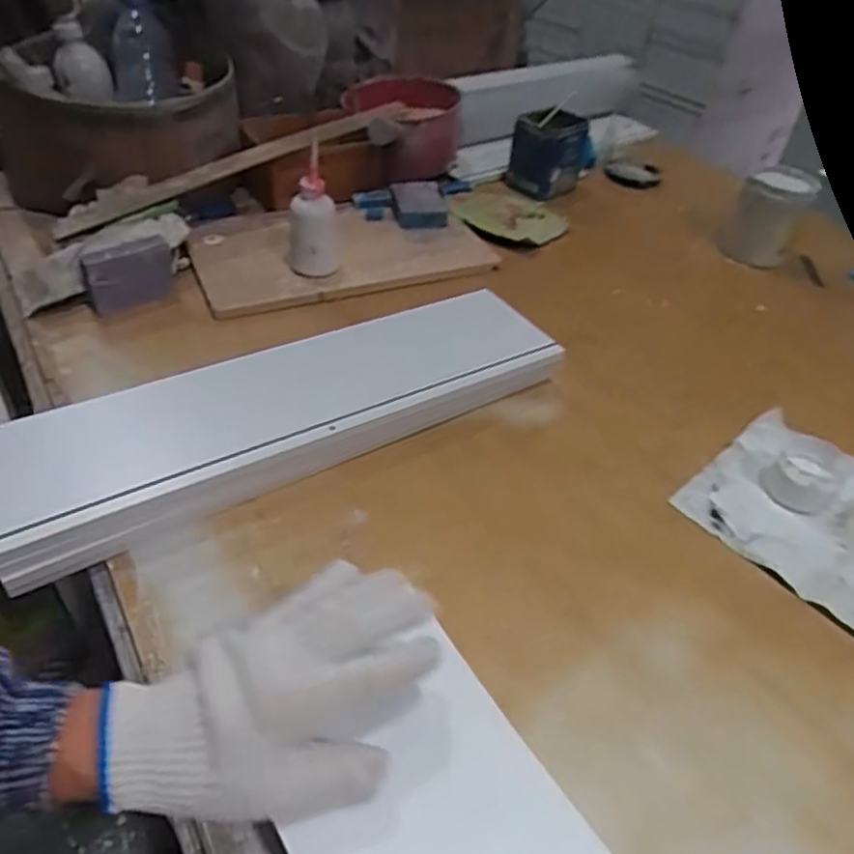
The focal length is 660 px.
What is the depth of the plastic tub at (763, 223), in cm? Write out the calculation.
Endpoints: (791, 166), (743, 264)
Actual size ≈ 15.6 cm
Apparent size = √((791 - 743)² + (264 - 166)²) = 109 px
Depth = focal length · actual size / apparent size = 660 · 15.6 / 109 = 94.5 cm
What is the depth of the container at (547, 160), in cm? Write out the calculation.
Endpoints: (546, 110), (546, 201)
Actual size ≈ 14.2 cm
Apparent size = 201 - 110 = 91 px
Depth = focal length · actual size / apparent size = 660 · 14.2 / 91 = 103.0 cm
